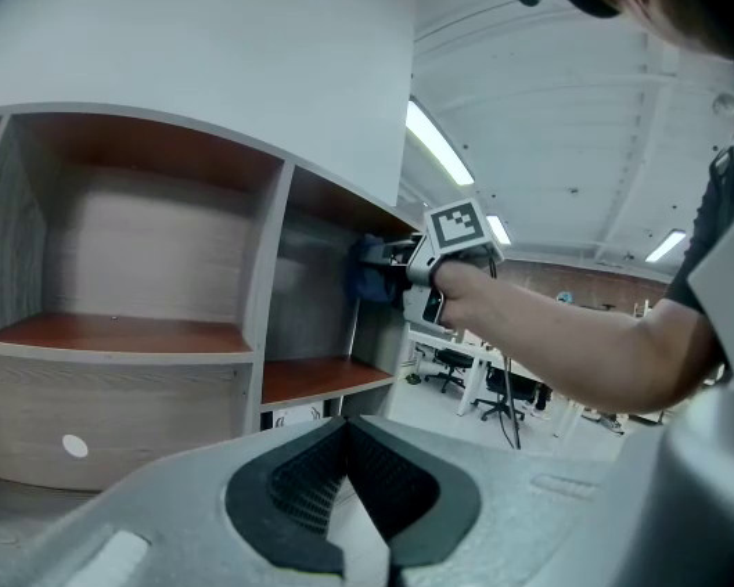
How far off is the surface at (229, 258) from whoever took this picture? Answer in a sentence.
From where the picture was taken, the surface at (229, 258) is about 0.273 m away.
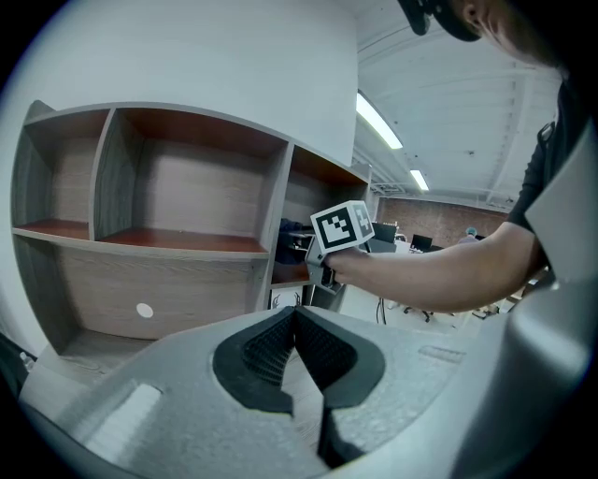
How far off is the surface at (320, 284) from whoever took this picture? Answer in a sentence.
From where the picture was taken, the surface at (320, 284) is about 0.262 m away.
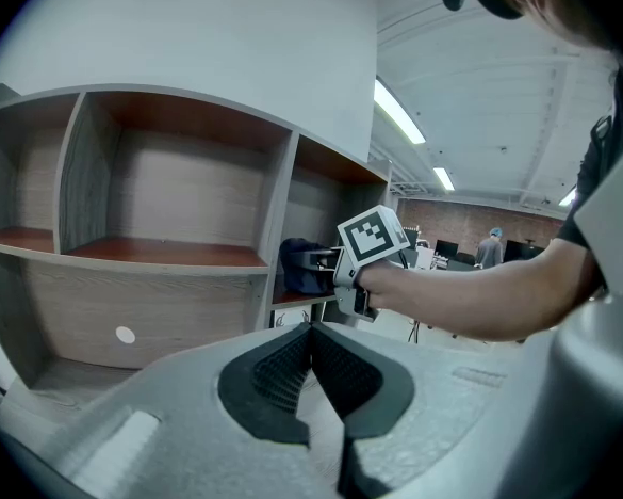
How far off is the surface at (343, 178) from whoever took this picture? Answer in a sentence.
From where the picture was taken, the surface at (343, 178) is about 0.391 m away.
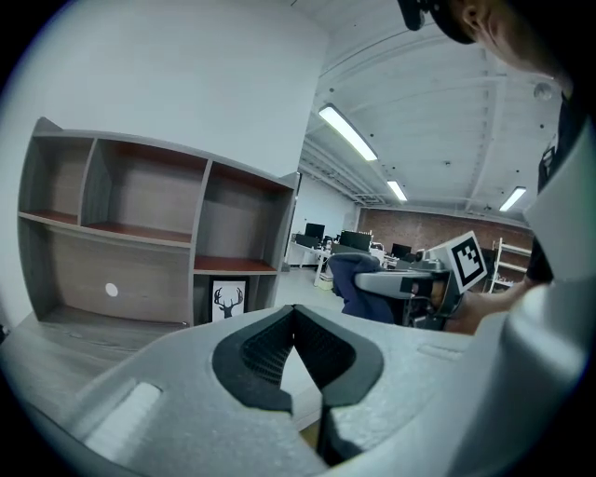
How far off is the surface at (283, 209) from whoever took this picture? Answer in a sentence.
From where the picture was taken, the surface at (283, 209) is about 0.466 m away.
